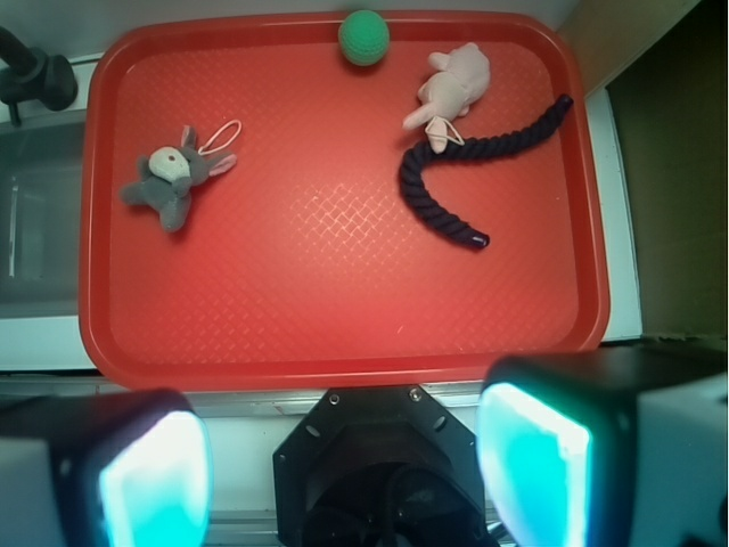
[INFO] range to pixel (x=344, y=228) (millimeters): 299
[INFO] range to the small pale pink plush bunny seen at (x=453, y=86) (millimeters): 278
[INFO] viewer distance to the red plastic tray seen at (x=342, y=341) (millimeters): 292
[INFO] pixel (x=592, y=47) distance to camera (millimeters): 275
[INFO] pixel (x=276, y=56) distance from lens (millimeters): 310
[INFO] pixel (x=289, y=406) camera depth (millimeters): 290
